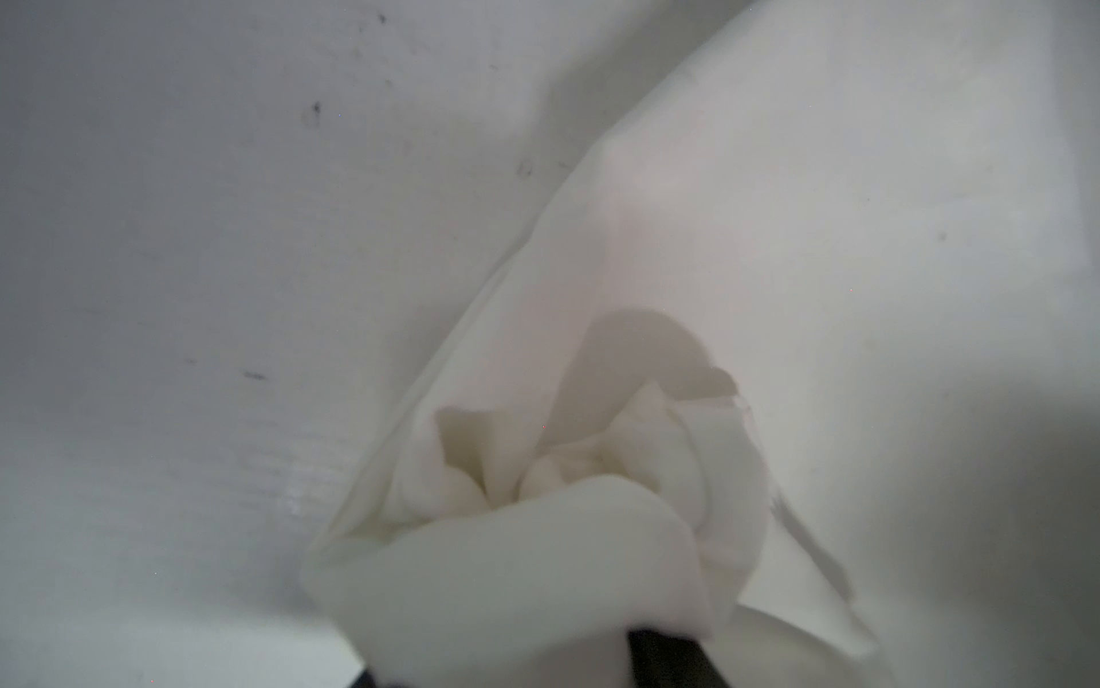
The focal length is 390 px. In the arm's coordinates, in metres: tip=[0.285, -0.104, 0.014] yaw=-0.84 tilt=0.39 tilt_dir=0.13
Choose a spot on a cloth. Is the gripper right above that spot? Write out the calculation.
Cloth: at (819, 227)
Where the gripper would land: (542, 547)
Offset right in the picture ≈ 0.066 m
Offset up in the picture ≈ 0.074 m
Picture right, in the arm's axes = (cos(yaw), sin(yaw)) = (cos(-0.84), sin(-0.84)) = (0.667, -0.745)
Picture up, in the arm's axes = (-sin(yaw), cos(yaw)) = (0.745, 0.667)
Move = offset right × picture right + offset up × picture up = 0.066 × (0.667, -0.745) + 0.074 × (0.745, 0.667) = (0.099, 0.000) m
New position = tip + move = (0.285, -0.104) + (0.099, 0.000) = (0.384, -0.104) m
Length of the move = √(0.099² + 0.000²) = 0.099 m
Lined up (within 0.02 m)? 0.099 ≥ 0.02, so no
